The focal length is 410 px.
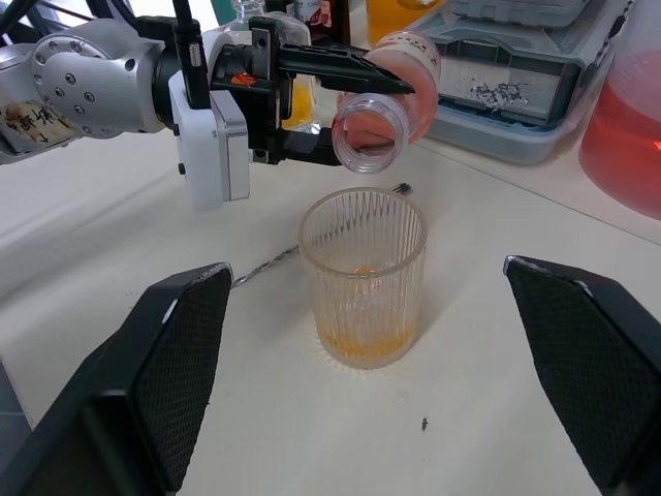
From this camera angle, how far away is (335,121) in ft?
0.749

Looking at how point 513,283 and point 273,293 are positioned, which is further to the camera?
point 273,293

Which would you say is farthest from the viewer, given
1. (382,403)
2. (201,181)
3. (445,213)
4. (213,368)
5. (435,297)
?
(445,213)

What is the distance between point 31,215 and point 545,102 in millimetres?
484

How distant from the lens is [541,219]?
33.5 centimetres

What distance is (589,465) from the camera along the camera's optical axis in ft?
0.238

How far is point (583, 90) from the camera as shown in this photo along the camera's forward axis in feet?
1.147

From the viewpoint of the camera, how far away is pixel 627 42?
306 mm

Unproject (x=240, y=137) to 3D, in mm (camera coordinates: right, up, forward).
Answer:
(-40, 48, 183)

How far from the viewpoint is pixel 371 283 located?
0.195m

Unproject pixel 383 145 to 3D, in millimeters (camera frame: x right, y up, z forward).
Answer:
(30, 56, 228)

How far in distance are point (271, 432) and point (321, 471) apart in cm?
3.6

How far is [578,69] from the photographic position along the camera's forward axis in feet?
1.069

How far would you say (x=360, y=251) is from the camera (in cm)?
25.2

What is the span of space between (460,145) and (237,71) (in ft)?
0.840

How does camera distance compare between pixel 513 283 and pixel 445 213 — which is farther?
pixel 445 213

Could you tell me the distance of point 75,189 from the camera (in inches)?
15.99

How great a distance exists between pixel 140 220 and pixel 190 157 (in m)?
0.215

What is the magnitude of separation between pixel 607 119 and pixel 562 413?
33.5 centimetres

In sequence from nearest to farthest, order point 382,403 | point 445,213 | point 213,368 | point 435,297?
point 213,368, point 382,403, point 435,297, point 445,213

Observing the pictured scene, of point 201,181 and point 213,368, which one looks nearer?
point 213,368

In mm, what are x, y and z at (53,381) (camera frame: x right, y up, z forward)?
(-179, -89, 259)

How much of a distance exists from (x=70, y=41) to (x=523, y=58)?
1.090 ft
